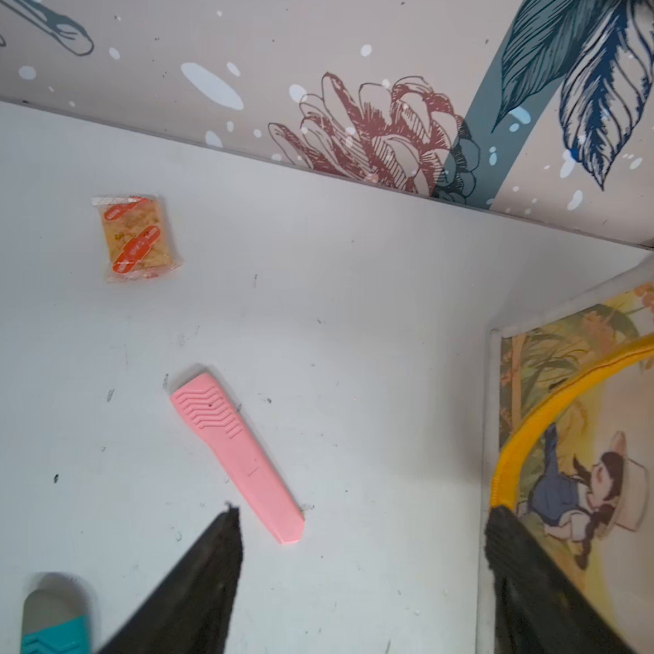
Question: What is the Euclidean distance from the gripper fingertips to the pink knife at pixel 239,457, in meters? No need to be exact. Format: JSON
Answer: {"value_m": 0.22}

